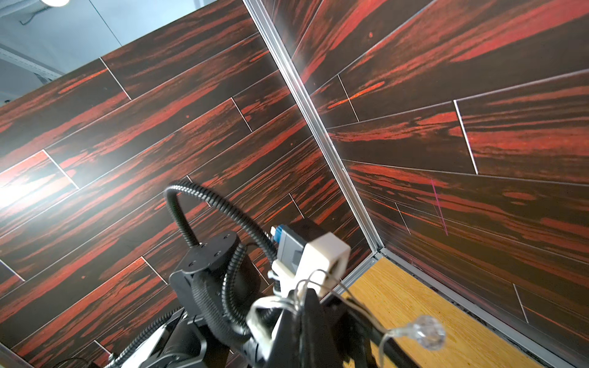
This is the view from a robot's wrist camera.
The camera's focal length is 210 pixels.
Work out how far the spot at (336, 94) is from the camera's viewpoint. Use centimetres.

Depth: 51.6 centimetres.

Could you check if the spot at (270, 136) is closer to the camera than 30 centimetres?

no

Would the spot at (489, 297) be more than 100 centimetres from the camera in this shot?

no

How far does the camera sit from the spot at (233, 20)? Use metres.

It's about 0.611 metres away.

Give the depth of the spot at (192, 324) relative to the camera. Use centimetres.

The depth is 21.5 centimetres.

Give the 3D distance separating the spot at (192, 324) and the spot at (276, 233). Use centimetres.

My estimate is 14.2 centimetres.

